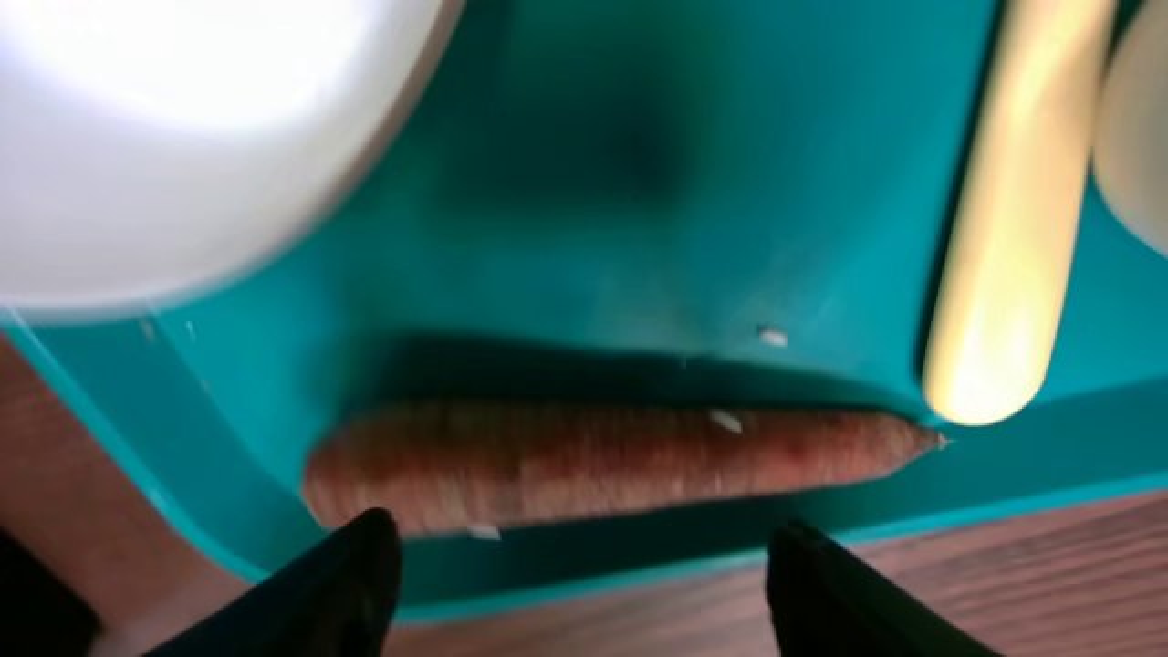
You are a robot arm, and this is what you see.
If you faced the camera, which of your ears, left or right, would be farther from the yellow spoon at (x=1013, y=219)?
[A] left
[B] right
Answer: [B] right
Drawing a vertical line through the yellow spoon at (x=1013, y=219), how many of the small orange carrot at (x=612, y=464) and the yellow spoon at (x=1013, y=219) lie strictly to its right in the picture: one or none?
[A] none
[B] one
Answer: [A] none
